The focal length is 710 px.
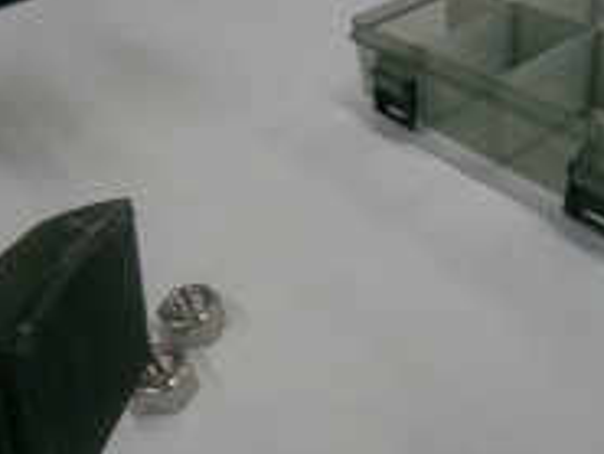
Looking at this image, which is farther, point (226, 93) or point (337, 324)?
point (226, 93)

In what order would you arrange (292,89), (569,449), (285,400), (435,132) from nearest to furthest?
(569,449) → (285,400) → (435,132) → (292,89)

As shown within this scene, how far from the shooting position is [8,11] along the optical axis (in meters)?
0.572

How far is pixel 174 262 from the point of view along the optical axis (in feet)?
0.960

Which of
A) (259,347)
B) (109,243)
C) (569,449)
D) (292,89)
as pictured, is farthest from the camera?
(292,89)

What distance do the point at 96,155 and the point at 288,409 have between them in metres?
0.204

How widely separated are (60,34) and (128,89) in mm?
125

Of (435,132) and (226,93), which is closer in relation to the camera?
(435,132)

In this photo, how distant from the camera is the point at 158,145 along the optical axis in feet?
1.218

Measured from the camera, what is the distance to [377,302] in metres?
0.254

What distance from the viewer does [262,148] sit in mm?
350

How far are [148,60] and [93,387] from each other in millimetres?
398

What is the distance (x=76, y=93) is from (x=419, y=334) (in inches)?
11.28

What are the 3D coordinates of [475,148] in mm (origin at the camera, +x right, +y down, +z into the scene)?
(78, -35, 313)

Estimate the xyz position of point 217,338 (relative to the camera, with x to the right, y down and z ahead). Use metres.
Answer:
(-0.030, 0.040, 0.255)

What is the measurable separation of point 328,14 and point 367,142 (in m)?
0.163

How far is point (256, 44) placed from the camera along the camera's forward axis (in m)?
0.450

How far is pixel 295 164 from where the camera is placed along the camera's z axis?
33.5 cm

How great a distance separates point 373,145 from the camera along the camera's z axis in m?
0.335

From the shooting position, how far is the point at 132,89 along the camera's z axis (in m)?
0.426

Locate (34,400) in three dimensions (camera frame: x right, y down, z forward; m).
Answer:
(-0.026, 0.017, 0.072)

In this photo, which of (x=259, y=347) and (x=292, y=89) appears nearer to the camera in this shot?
(x=259, y=347)

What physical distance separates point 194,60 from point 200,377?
10.11 inches
